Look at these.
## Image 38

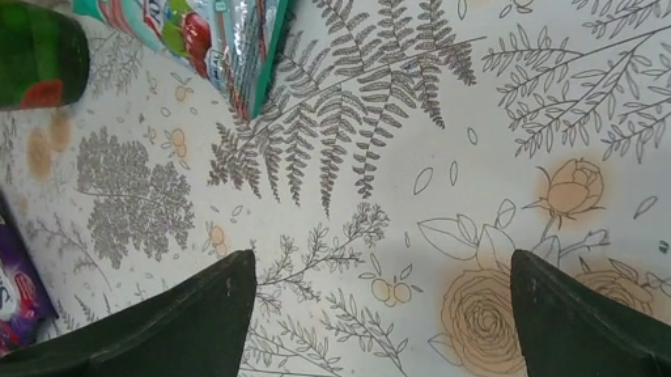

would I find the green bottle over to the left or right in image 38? left
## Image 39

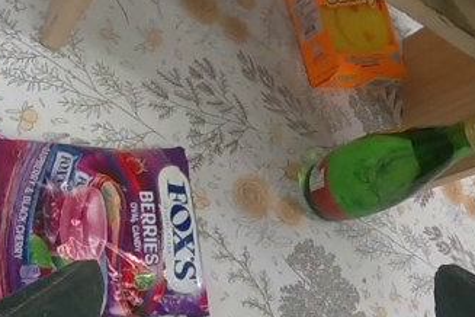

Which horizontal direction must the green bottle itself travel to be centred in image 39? left
